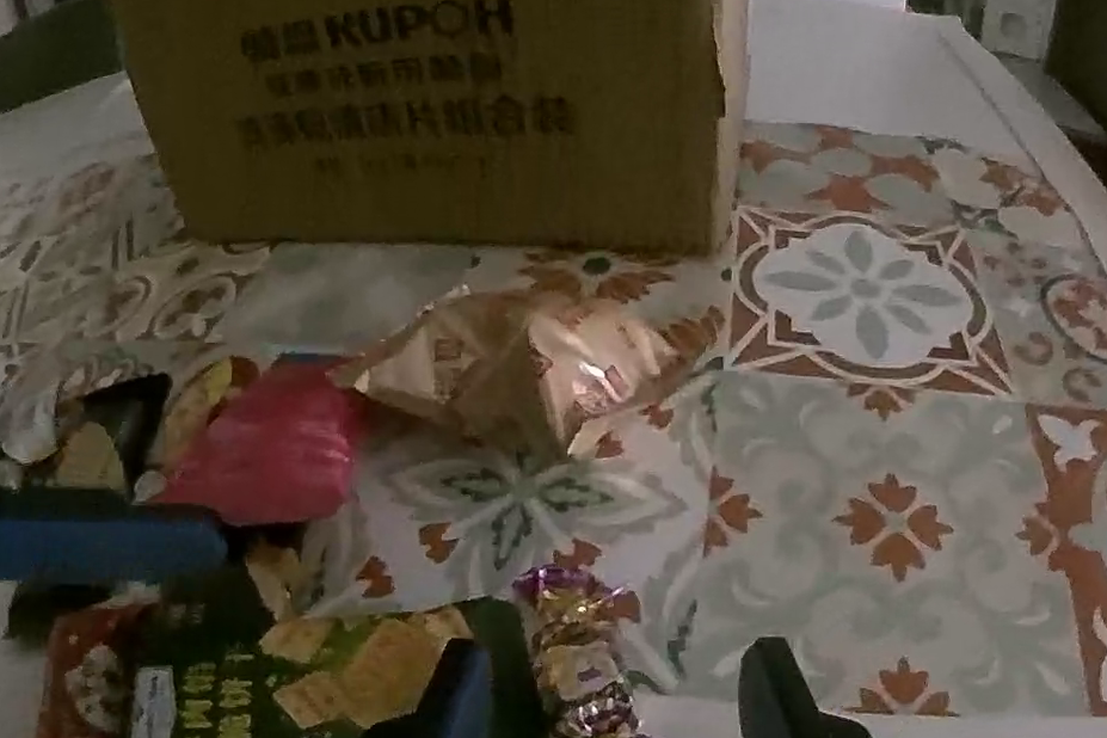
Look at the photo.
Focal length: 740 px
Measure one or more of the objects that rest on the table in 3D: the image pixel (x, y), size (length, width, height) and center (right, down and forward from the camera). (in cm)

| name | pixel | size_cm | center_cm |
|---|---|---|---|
| shiny gold snack wrapper | [546, 375] | [7.1, 5.3, 3.8] | [-0.9, 0.1, 18.6] |

